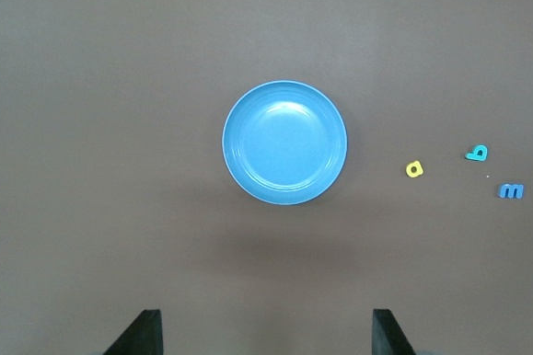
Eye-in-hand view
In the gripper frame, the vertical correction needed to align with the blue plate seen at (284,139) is 3.8 in up.
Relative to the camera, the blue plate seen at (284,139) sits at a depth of 23.0 in.
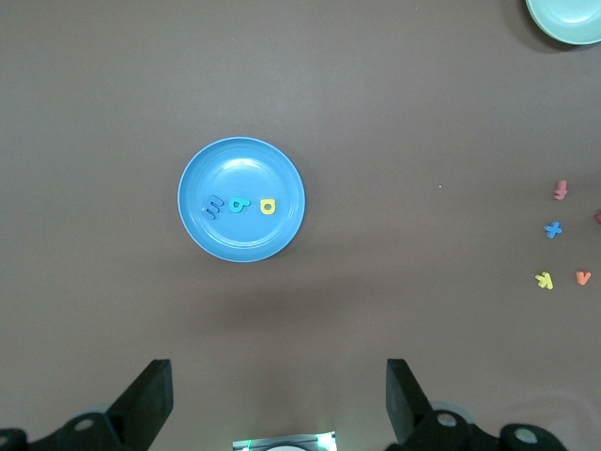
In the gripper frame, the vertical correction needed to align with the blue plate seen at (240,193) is 3.3 in up.
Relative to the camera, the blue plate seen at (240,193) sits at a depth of 23.1 in.
